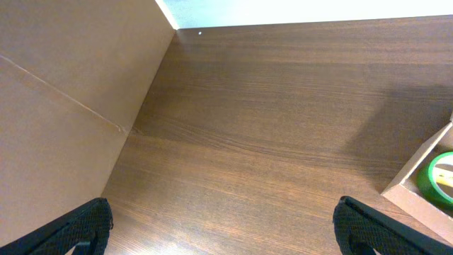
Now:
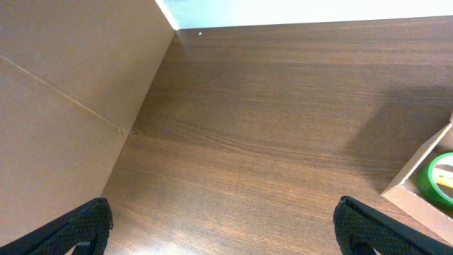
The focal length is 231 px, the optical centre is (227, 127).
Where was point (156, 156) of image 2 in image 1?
[156, 155]
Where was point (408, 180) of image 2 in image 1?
[409, 180]
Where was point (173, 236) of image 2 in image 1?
[173, 235]
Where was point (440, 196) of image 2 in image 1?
[440, 196]
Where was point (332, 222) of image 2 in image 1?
[332, 221]
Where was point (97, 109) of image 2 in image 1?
[97, 109]
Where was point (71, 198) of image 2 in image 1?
[72, 198]
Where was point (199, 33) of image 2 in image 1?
[199, 33]
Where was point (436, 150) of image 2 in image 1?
[436, 150]
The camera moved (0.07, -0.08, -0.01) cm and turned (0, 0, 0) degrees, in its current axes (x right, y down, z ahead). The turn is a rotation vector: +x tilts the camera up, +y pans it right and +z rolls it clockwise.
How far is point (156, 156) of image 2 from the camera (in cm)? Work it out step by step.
Same point in image 1: (156, 155)
Lens distortion: small
With the camera's turn undone = (156, 155) rotated by (0, 0, 0) degrees = (156, 155)
Parallax in y = 155 - 156 = -1 px, too small to triangulate
Depth: about 63.0 cm
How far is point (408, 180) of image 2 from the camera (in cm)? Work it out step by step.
Same point in image 1: (409, 180)
Lens distortion: small
With the camera's turn undone = (409, 180) rotated by (0, 0, 0) degrees = (409, 180)
Parallax in x = 409 - 408 = 1 px, too small to triangulate
Depth: about 42.5 cm
